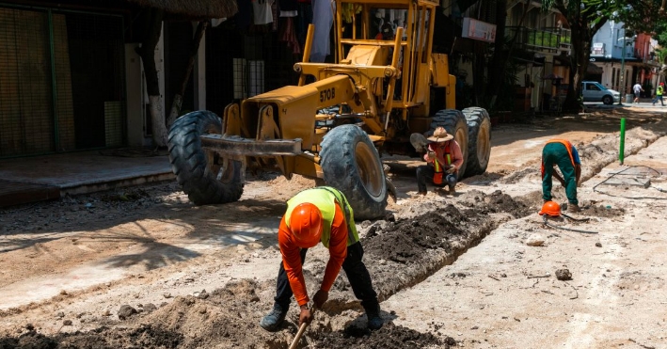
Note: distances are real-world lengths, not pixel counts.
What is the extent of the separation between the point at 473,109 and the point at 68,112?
7.60 metres

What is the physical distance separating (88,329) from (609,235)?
6.36 m

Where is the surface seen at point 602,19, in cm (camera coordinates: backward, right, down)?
(-3547, 1249, -721)

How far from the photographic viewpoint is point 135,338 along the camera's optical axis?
5152 millimetres

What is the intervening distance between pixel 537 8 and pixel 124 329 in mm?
41089

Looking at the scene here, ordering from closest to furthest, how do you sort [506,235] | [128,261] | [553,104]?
[128,261] < [506,235] < [553,104]

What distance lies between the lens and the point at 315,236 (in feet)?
16.0

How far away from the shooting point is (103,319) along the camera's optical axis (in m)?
5.61

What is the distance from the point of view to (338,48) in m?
11.9

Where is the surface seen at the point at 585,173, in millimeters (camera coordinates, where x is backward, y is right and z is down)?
(-14195, 4684, -17)

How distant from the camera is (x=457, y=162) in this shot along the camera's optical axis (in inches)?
463

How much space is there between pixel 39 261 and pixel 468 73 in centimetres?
2636

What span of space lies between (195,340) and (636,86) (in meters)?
56.1

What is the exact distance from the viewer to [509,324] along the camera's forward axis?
20.0 ft

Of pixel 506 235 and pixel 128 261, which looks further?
pixel 506 235

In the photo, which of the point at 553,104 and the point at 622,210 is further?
the point at 553,104

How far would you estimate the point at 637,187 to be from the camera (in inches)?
508

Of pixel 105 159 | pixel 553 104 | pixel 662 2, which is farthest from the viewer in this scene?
pixel 553 104

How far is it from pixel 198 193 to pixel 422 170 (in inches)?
145

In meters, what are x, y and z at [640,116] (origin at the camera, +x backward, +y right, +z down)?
(-37.53, 15.06, -2.87)

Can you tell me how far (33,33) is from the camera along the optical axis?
1377 cm

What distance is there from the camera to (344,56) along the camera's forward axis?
39.8 feet

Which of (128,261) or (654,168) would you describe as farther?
(654,168)
